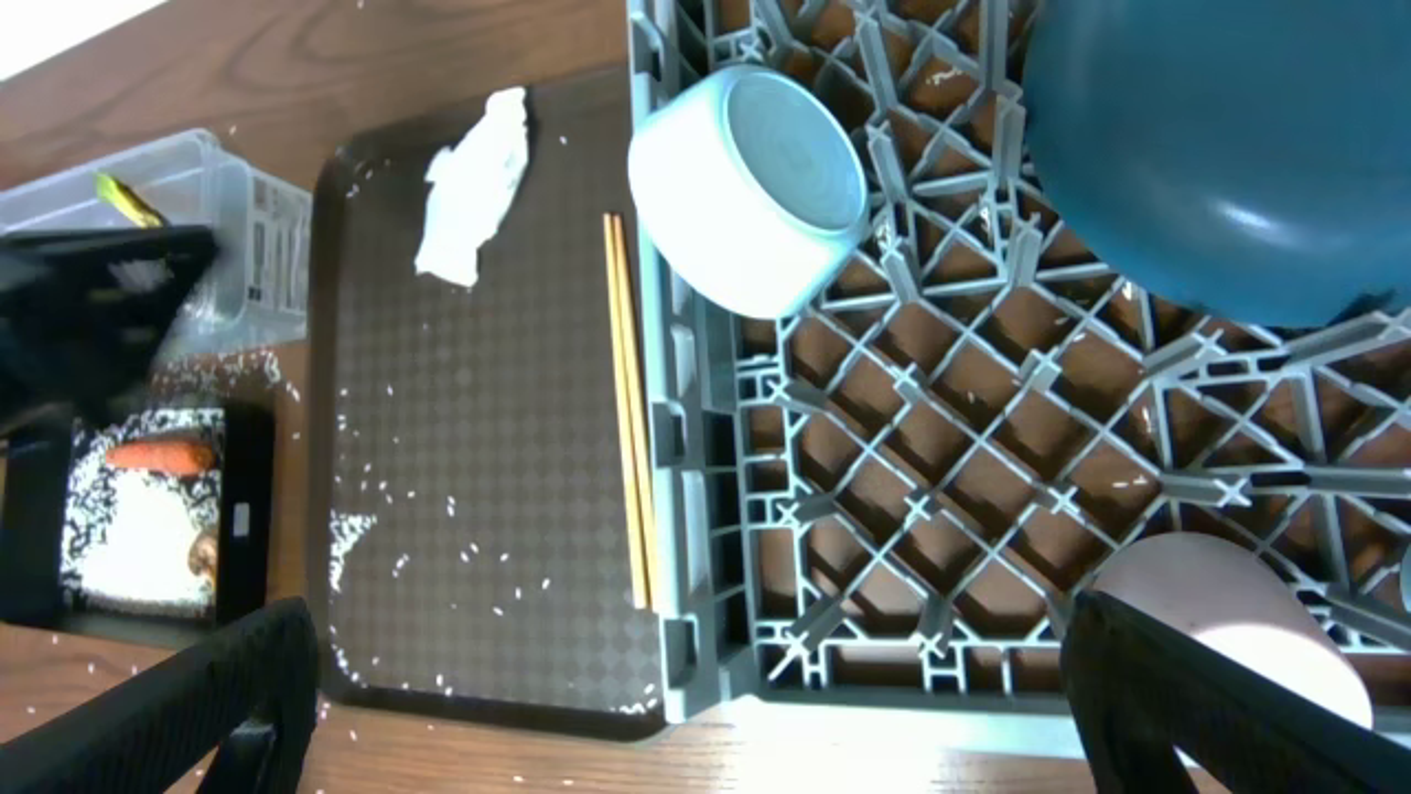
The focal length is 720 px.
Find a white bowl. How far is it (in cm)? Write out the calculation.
Position in the image: (746, 184)
Opposite edges: (667, 106), (834, 273)
Span in pixels = √((834 - 667)² + (273 - 106)²) = 236 px
Actual span ≈ 10.3 cm
Depth = focal length · actual span / span in pixels = 720 · 10.3 / 236 = 31.4 cm
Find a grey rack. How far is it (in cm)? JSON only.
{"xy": [973, 252], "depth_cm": 36.2}
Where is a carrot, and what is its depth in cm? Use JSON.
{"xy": [173, 455], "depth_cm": 54.4}
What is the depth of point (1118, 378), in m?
0.335
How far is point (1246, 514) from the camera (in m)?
0.309
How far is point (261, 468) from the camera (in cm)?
53.5
